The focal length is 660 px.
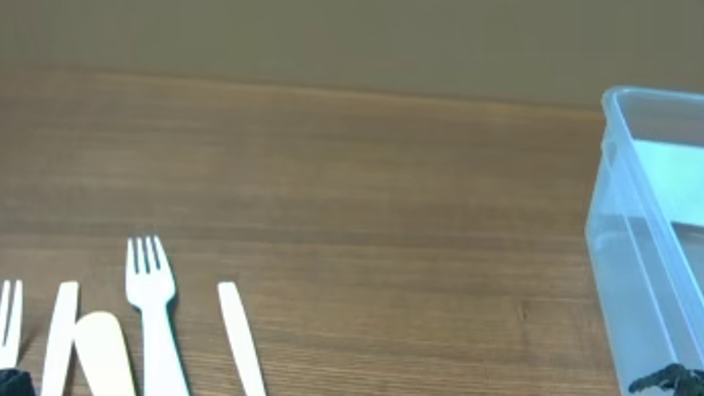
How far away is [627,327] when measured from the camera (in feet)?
1.099

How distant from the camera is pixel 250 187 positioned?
0.464m

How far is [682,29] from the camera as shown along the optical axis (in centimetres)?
56.9

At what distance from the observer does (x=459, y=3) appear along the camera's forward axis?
1.868 ft

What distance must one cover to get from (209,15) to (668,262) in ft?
1.516

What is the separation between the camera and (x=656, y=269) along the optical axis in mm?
271

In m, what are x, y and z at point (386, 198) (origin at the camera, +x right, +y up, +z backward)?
(0.024, 0.000, -0.465)

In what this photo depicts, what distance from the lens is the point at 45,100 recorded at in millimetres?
566

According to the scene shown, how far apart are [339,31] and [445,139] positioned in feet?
0.464

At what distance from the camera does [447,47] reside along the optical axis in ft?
1.944

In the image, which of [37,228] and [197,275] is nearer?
[197,275]

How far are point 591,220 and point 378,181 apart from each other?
149 millimetres

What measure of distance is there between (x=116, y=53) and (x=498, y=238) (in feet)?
1.317

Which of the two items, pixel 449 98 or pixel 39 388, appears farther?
pixel 449 98

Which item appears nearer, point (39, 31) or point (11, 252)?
point (11, 252)

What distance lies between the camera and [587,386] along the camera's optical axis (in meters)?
0.328

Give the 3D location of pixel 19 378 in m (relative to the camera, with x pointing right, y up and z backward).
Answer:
(-0.046, -0.025, -0.093)

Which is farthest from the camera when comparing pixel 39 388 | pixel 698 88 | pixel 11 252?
pixel 698 88

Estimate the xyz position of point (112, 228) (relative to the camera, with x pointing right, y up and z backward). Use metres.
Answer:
(-0.150, -0.019, -0.415)

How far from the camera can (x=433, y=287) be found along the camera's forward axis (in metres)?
0.386

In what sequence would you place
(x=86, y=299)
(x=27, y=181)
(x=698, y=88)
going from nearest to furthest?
(x=86, y=299)
(x=27, y=181)
(x=698, y=88)

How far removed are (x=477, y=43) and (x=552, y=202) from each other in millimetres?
186

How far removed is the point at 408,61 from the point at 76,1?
308 mm
